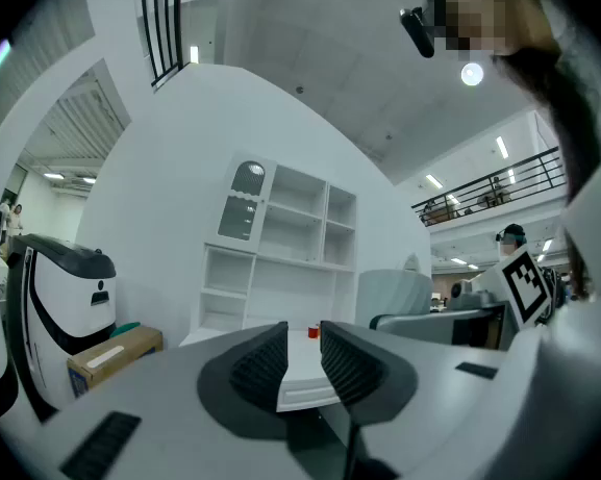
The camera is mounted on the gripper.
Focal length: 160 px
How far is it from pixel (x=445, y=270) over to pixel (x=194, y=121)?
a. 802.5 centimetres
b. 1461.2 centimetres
a
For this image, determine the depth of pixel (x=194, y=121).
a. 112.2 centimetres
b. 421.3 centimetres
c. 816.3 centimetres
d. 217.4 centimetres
a
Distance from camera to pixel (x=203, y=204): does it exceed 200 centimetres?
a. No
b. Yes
a
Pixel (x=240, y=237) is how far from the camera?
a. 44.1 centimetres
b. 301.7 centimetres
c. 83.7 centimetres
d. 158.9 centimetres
c
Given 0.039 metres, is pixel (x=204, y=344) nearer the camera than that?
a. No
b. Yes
a
